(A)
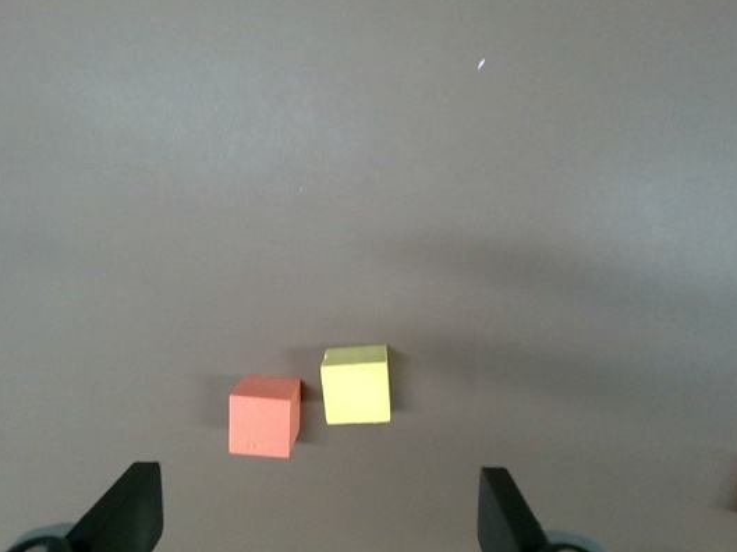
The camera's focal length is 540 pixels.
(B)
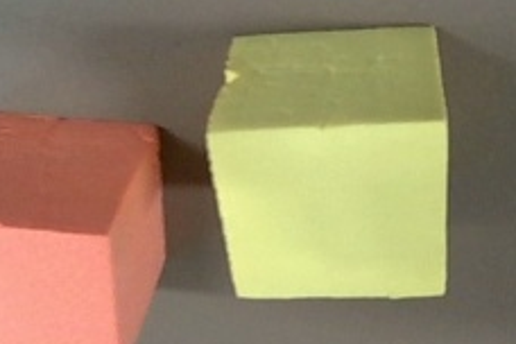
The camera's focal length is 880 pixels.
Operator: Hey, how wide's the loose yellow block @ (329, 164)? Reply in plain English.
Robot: Probably around 6.2 centimetres.
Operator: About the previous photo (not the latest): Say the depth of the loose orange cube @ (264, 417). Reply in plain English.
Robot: The loose orange cube @ (264, 417) sits about 51.9 centimetres away.
